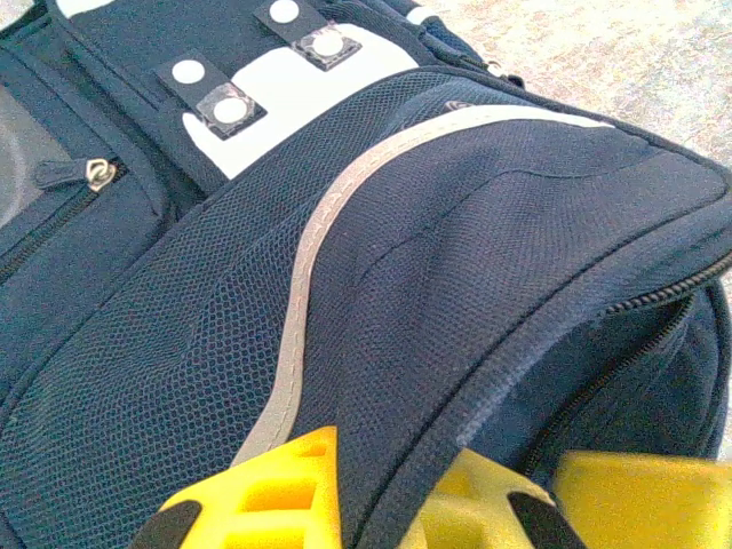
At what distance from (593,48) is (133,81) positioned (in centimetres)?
36.7

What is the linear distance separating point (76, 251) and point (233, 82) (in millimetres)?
108

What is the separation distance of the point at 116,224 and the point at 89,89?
0.270ft

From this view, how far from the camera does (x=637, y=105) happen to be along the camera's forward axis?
1.213ft

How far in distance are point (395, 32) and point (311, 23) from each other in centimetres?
4.5

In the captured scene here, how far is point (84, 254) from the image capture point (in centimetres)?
19.1

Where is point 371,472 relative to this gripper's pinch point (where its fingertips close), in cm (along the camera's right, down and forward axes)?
(0.0, -0.5, -2.6)

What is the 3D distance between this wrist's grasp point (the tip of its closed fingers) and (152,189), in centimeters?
15.9

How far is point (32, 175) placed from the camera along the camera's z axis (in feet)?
0.675

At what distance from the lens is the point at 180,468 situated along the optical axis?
0.128m

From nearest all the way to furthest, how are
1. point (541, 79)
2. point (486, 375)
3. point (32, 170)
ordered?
point (486, 375)
point (32, 170)
point (541, 79)

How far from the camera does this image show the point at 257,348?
13.5 cm

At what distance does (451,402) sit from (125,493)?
0.379ft

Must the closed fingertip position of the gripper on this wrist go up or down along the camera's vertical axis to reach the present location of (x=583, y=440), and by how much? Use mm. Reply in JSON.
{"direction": "down", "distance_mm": 26}

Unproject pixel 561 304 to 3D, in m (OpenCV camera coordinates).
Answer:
(0.030, 0.004, 0.066)

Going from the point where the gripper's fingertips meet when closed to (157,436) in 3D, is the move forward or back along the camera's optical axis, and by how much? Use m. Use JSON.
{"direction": "forward", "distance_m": 0.040}

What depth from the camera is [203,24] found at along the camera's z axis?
0.781ft

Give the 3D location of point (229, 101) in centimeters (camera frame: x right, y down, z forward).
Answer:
(-6.3, -8.4, 21.6)

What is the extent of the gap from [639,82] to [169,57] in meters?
0.370

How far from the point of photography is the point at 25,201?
202 millimetres

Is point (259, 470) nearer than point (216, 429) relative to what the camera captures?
Yes

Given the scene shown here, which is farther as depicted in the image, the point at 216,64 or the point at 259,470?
the point at 216,64

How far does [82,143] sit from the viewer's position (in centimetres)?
21.0

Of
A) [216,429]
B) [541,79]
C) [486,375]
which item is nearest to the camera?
[486,375]

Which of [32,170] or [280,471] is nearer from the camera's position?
[280,471]

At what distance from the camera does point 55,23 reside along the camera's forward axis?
23.2cm

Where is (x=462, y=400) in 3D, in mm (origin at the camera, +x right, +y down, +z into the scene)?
(14, 17, 62)
